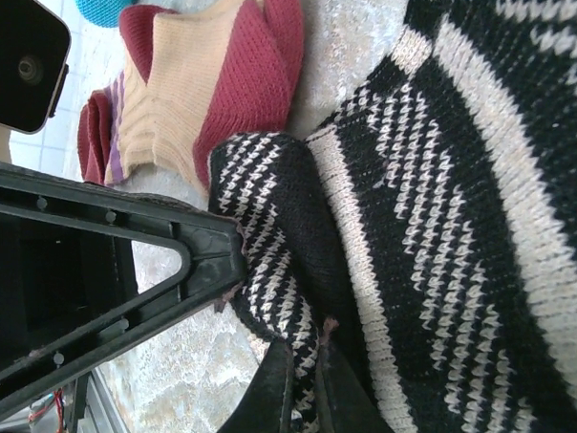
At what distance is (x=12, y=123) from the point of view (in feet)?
0.429

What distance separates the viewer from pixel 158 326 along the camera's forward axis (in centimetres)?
8.7

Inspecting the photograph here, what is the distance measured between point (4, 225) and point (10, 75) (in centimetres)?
6.1

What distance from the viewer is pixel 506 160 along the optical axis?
75 mm

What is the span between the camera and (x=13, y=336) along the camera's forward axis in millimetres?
93

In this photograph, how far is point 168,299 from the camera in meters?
0.089

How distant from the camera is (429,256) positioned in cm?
8.7

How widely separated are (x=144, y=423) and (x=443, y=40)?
0.827 ft

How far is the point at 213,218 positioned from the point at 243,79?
50mm

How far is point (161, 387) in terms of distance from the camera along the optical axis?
0.210 m

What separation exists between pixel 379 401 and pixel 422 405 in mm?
13

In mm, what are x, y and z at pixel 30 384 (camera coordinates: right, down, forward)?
(-57, 37, 82)

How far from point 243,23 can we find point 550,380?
123 millimetres

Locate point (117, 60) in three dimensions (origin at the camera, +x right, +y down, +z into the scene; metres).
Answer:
(-0.164, -0.150, 0.360)

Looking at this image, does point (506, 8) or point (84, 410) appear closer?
point (506, 8)

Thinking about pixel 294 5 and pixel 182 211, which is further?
pixel 294 5

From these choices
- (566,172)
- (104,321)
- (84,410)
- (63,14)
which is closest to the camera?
(566,172)

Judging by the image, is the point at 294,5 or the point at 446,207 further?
the point at 294,5

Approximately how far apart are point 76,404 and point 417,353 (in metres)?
0.380

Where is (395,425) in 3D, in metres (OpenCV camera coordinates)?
(0.026, 0.051, 0.091)

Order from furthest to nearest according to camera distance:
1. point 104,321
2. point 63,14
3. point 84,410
1. point 63,14
2. point 84,410
3. point 104,321

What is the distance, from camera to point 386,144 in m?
0.099

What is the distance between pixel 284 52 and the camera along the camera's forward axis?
0.118 m
